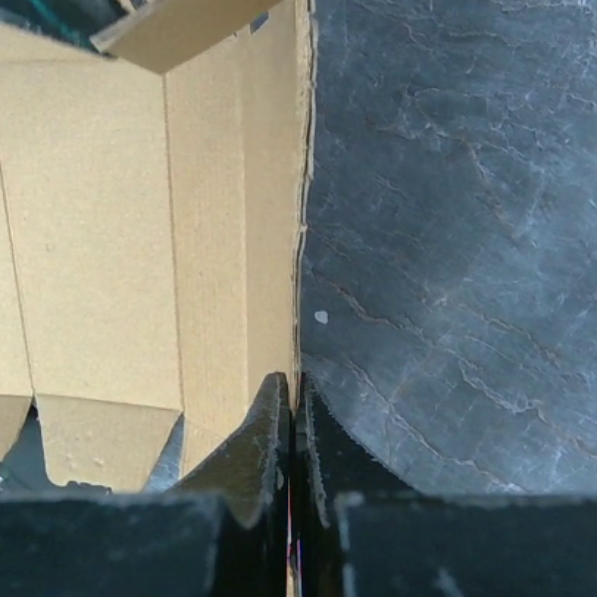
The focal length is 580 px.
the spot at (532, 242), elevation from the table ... 0.000 meters
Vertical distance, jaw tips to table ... 0.136 meters
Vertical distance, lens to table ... 0.276 meters
